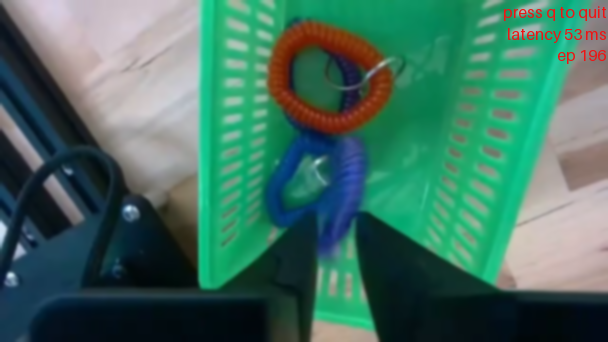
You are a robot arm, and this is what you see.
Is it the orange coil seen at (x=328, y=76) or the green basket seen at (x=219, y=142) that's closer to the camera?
In the comparison between the orange coil seen at (x=328, y=76) and the green basket seen at (x=219, y=142), the closer to the camera is the green basket.
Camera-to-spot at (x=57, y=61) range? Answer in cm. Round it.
The spot at (x=57, y=61) has a depth from the camera of 17 cm.
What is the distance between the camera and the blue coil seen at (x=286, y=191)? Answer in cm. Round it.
In camera coordinates, the blue coil seen at (x=286, y=191) has a depth of 17 cm.
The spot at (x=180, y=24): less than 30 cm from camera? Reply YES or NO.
YES.
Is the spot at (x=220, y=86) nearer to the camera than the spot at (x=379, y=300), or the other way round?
Of the spot at (x=379, y=300) and the spot at (x=220, y=86), the lower depth value goes to the spot at (x=379, y=300).
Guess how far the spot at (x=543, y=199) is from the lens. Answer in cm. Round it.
The spot at (x=543, y=199) is at a depth of 16 cm.
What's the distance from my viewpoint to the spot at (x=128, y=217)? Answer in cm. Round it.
The spot at (x=128, y=217) is at a depth of 17 cm.
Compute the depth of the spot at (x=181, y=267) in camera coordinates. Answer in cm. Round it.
From the lens, the spot at (x=181, y=267) is about 18 cm away.
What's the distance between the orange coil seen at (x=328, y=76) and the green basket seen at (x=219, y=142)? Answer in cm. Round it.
The segment joining the orange coil seen at (x=328, y=76) and the green basket seen at (x=219, y=142) has a length of 6 cm.
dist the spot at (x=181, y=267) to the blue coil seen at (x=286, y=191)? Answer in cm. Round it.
Straight-line distance, the spot at (x=181, y=267) to the blue coil seen at (x=286, y=191): 8 cm.
